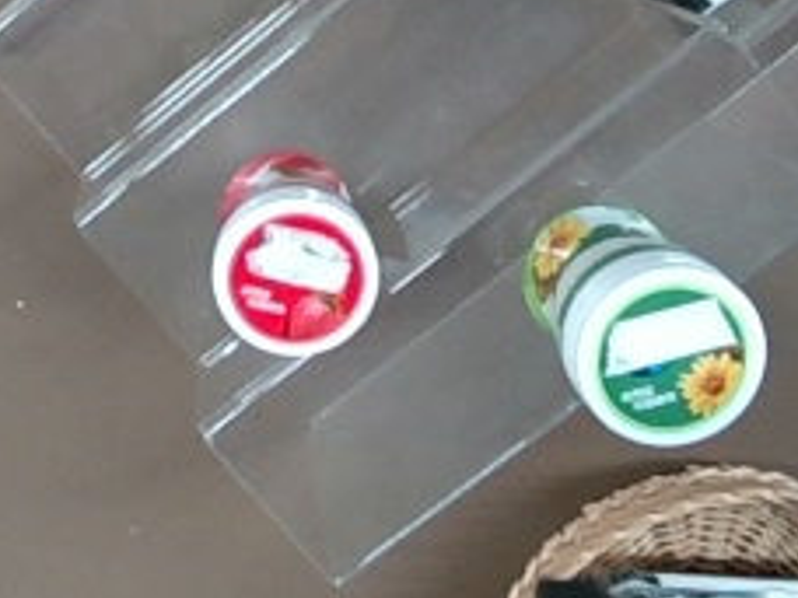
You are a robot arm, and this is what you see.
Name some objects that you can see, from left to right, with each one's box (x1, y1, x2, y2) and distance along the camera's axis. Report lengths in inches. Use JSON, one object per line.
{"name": "white tub with red lid", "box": [210, 150, 382, 357], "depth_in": 15.7}
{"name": "white tub with green lid", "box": [522, 206, 766, 448], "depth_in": 14.7}

